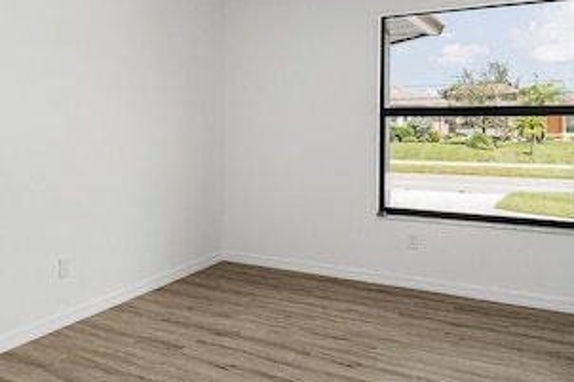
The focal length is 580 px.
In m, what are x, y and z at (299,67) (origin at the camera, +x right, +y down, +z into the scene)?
(0.09, -1.08, 5.07)

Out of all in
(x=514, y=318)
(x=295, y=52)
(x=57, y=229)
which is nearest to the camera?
(x=57, y=229)

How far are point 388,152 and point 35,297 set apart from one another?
2986mm

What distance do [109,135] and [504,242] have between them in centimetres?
295

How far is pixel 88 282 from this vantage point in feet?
12.6

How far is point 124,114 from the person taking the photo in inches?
161

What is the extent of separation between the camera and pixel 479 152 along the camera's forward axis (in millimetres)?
4757

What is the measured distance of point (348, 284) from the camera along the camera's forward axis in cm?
494

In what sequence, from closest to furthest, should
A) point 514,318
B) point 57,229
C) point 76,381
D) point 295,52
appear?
point 76,381, point 57,229, point 514,318, point 295,52

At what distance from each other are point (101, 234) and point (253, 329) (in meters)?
1.21

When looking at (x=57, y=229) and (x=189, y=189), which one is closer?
(x=57, y=229)

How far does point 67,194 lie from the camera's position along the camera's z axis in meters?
3.59

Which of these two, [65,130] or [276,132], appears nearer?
[65,130]

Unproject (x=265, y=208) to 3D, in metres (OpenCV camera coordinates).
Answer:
(-0.22, 0.14, 5.34)

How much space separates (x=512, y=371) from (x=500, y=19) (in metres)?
2.52

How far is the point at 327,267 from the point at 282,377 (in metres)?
2.07

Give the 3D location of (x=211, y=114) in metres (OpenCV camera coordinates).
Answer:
(-0.69, -0.70, 5.23)

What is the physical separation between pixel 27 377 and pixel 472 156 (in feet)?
11.6

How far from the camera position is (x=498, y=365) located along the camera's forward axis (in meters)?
3.47

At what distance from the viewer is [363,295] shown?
15.2 feet

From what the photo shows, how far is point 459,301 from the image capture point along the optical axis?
4.63 metres

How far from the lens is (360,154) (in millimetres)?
4938

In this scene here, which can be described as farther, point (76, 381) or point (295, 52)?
point (295, 52)
